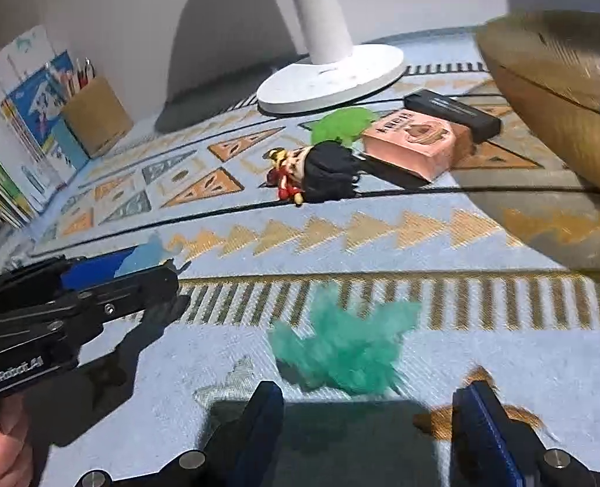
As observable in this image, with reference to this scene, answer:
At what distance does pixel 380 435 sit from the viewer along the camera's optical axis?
11.1cm

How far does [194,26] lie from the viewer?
43.5 centimetres

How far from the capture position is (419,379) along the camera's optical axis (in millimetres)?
120

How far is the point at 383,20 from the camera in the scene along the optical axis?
372 mm

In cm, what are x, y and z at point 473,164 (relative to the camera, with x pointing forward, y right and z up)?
(19.3, 10.0, 5.0)

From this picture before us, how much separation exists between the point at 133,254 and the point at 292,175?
10.5 cm

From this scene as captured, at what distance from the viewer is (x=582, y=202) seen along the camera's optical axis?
5.75 inches

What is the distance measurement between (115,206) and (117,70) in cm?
32.9

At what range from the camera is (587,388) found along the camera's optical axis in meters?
0.09

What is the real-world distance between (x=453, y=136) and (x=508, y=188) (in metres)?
0.04

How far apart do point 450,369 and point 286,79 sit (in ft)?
1.12

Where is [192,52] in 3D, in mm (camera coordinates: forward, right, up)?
(469, -171, 287)

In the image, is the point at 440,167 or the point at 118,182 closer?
the point at 440,167

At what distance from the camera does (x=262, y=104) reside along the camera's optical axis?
0.34 metres

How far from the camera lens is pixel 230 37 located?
44.0cm

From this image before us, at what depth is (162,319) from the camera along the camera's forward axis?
0.20 m

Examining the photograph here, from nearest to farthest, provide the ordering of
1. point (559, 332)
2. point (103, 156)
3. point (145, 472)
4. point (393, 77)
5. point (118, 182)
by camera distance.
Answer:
point (559, 332), point (145, 472), point (393, 77), point (118, 182), point (103, 156)

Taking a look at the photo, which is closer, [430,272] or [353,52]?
[430,272]

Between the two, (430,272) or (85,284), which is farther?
(85,284)

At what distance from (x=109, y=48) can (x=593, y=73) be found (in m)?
0.65

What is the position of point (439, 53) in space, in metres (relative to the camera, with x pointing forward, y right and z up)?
(0.340, 0.141, 0.217)

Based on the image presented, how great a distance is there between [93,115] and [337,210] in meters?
0.52

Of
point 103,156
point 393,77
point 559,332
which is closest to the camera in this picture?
point 559,332
